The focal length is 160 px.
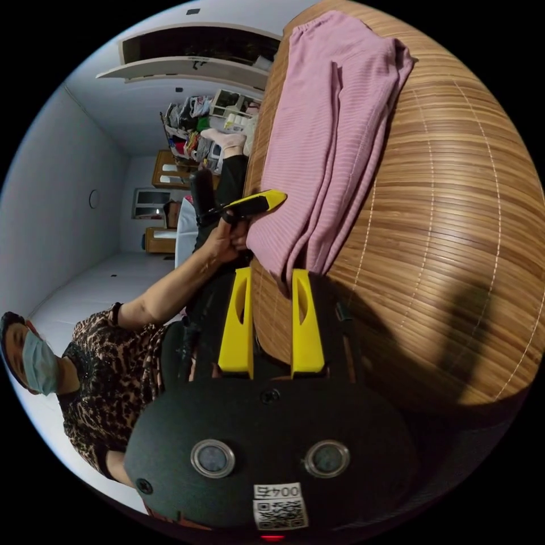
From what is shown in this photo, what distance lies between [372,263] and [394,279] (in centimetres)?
2.9

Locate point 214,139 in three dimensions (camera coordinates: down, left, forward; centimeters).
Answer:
(-74.4, 32.0, 63.7)

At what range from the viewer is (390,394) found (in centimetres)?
10.7

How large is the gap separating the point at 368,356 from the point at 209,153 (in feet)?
9.417

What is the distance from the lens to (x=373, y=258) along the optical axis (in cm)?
13.7

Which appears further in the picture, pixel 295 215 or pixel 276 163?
pixel 276 163

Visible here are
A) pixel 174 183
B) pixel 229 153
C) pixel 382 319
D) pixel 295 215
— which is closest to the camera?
pixel 382 319

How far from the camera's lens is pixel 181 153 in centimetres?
228.1

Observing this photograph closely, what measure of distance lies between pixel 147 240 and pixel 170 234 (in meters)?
0.674

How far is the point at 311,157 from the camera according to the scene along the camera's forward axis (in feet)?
0.573

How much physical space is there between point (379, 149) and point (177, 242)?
1.378 meters

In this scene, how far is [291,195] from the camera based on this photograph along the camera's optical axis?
0.724 feet

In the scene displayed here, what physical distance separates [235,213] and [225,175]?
47.9cm

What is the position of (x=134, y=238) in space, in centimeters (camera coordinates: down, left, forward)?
(-113.0, 418.6, 359.4)

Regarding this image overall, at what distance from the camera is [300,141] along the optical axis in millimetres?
191

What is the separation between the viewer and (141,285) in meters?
2.382

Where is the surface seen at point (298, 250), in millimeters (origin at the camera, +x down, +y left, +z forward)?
(-30, -28, 175)

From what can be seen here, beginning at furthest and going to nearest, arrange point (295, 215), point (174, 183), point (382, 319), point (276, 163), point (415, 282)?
point (174, 183) > point (276, 163) > point (295, 215) > point (382, 319) > point (415, 282)

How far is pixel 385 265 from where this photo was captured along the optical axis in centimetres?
12.7

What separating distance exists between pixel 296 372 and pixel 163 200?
529.7 cm

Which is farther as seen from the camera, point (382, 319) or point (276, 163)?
point (276, 163)

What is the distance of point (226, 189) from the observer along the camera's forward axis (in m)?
0.574

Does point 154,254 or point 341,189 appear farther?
point 154,254
